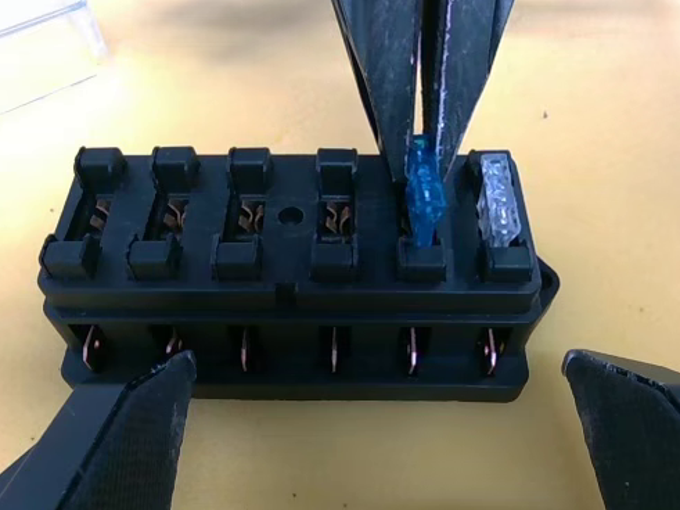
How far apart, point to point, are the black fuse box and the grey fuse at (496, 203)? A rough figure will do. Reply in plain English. The distance separating the black fuse box and the grey fuse at (496, 203) is roughly 4 cm.
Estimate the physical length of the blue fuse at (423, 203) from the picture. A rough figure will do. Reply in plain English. In real life, the blue fuse at (423, 203) is about 2 cm long.
